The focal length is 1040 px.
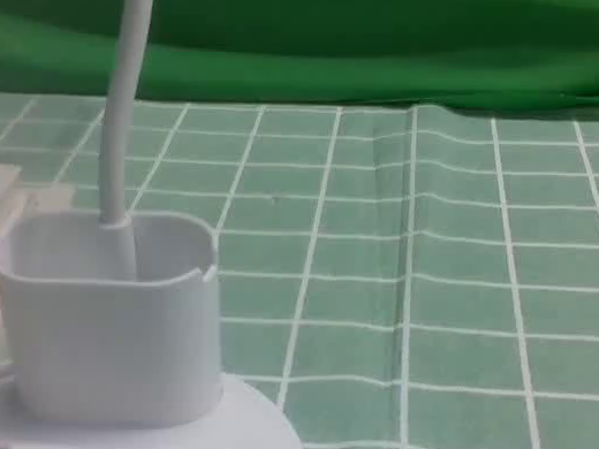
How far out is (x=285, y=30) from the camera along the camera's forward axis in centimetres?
64.6

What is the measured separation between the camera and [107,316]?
324 mm

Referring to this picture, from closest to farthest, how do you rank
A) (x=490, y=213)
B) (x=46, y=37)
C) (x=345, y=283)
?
1. (x=345, y=283)
2. (x=490, y=213)
3. (x=46, y=37)

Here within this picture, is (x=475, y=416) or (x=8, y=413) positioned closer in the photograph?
(x=8, y=413)

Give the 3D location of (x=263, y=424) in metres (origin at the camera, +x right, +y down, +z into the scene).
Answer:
(-0.012, 0.067, 0.345)

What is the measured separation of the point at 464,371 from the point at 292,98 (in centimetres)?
27.8

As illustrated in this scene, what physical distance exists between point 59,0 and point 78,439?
14.40 inches

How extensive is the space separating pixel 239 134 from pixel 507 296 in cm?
21.4

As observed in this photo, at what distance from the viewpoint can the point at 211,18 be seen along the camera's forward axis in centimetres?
64.6

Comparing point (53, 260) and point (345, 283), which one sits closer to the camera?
point (53, 260)

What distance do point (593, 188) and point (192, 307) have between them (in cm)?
30.1

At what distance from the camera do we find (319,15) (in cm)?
64.1

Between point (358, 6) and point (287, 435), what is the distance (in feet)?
1.174

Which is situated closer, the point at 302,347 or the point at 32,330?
the point at 32,330

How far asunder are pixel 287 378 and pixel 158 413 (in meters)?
0.087

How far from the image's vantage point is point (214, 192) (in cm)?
55.3

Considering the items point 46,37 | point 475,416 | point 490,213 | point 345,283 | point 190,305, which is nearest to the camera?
point 190,305

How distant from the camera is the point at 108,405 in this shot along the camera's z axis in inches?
13.40

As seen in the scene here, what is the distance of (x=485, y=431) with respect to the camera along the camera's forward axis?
1.275ft

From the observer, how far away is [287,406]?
0.401m

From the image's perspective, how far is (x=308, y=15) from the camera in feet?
2.103

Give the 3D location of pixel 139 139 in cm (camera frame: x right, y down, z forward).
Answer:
(-9.1, -4.8, 60.4)

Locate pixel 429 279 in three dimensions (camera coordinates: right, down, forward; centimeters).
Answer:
(6.0, 2.5, 48.1)
